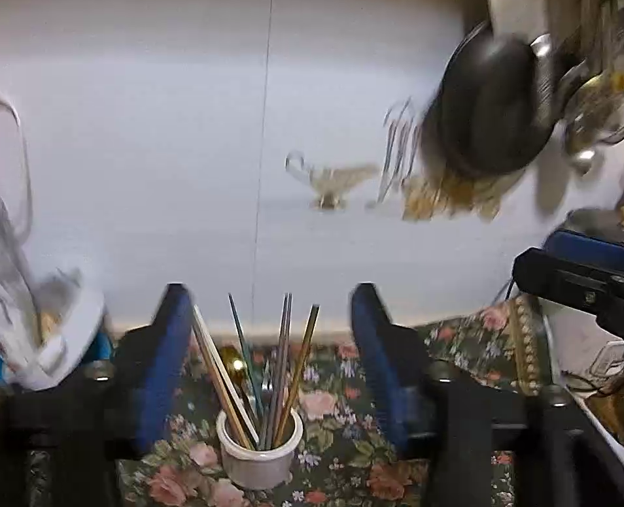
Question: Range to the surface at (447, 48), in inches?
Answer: 19in.

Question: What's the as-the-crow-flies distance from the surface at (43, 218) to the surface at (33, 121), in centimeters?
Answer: 14cm.

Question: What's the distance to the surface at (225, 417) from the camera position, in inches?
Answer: 17in.

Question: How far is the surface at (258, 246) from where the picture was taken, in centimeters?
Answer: 57cm.

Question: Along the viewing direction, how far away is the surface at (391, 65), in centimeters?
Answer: 48cm.

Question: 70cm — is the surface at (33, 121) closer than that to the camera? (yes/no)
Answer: Yes.

